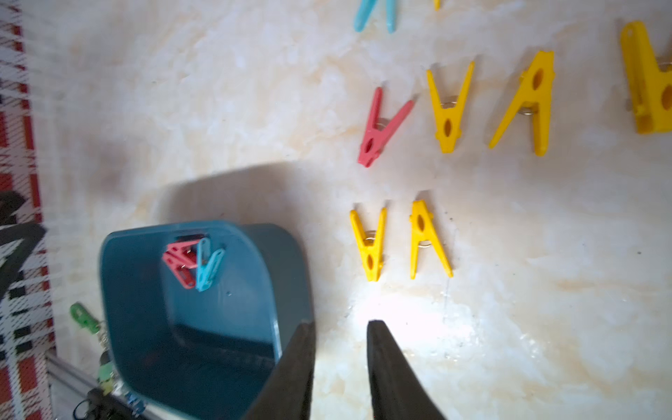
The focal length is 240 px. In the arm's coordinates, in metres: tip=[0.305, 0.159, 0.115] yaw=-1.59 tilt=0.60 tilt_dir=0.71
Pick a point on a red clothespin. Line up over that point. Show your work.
Red clothespin: at (376, 137)
Spot straight below the gripper: (392, 269)
Offset right in the image ≈ -0.010 m
Offset up in the image ≈ 0.098 m
Image right, in the arm's axes = (cos(yaw), sin(yaw)) = (cos(-1.59), sin(-1.59)) = (-0.019, -1.000)
Image up, in the arm's axes = (-sin(yaw), cos(yaw)) = (1.000, -0.019)
Move = offset right · image right + offset up · image up = -0.010 · (-0.019, -1.000) + 0.098 · (1.000, -0.019) = (0.098, 0.008) m
Goal = tip + move = (0.305, 0.159) + (0.098, 0.008) = (0.403, 0.167) m
Length of the move = √(0.098² + 0.008²) = 0.098 m
Lined up already (within 0.02 m)? 0.098 ≥ 0.02, so no
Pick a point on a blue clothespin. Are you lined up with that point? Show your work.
Blue clothespin: at (208, 261)
Spot straight below the gripper: (392, 269)
Offset right in the image ≈ -0.205 m
Offset up in the image ≈ -0.014 m (as if seen from straight overhead; perspective puts the point's pixel above the landing spot)
Image right, in the arm's axes = (cos(yaw), sin(yaw)) = (cos(-1.59), sin(-1.59)) = (-0.019, -1.000)
Image up, in the arm's axes = (-sin(yaw), cos(yaw)) = (1.000, -0.019)
Move = offset right · image right + offset up · image up = -0.205 · (-0.019, -1.000) + (-0.014) · (1.000, -0.019) = (-0.010, 0.205) m
Goal = tip + move = (0.305, 0.159) + (-0.010, 0.205) = (0.295, 0.364) m
Length of the move = √((-0.010)² + 0.205²) = 0.205 m
Lined up (within 0.02 m)? 0.205 ≥ 0.02, so no
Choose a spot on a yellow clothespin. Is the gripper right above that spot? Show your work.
Yellow clothespin: at (530, 102)
Spot straight below the gripper: (392, 269)
Offset right in the image ≈ 0.085 m
Offset up in the image ≈ 0.110 m
Image right, in the arm's axes = (cos(yaw), sin(yaw)) = (cos(-1.59), sin(-1.59)) = (-0.019, -1.000)
Image up, in the arm's axes = (-sin(yaw), cos(yaw)) = (1.000, -0.019)
Move = offset right · image right + offset up · image up = 0.085 · (-0.019, -1.000) + 0.110 · (1.000, -0.019) = (0.108, -0.087) m
Goal = tip + move = (0.305, 0.159) + (0.108, -0.087) = (0.413, 0.072) m
Length of the move = √(0.108² + (-0.087)²) = 0.139 m
Lined up (within 0.02 m)? 0.139 ≥ 0.02, so no
